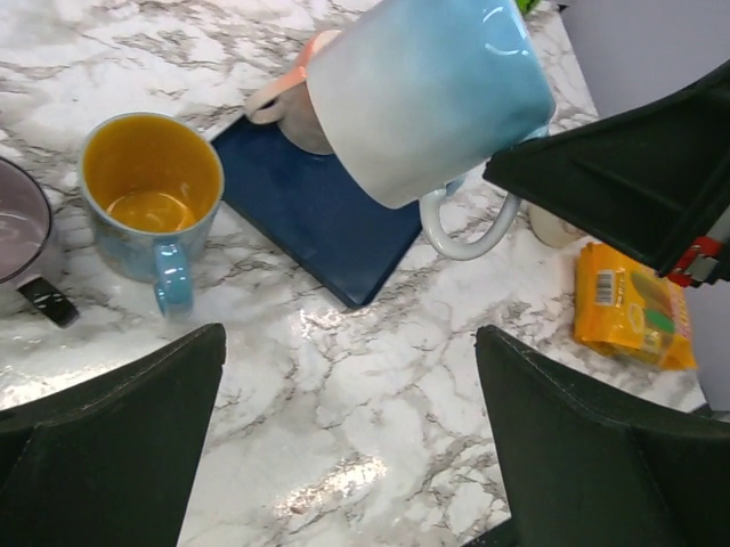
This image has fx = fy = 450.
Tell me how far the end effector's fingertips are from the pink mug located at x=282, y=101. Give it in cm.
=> Approximately 34.6 centimetres
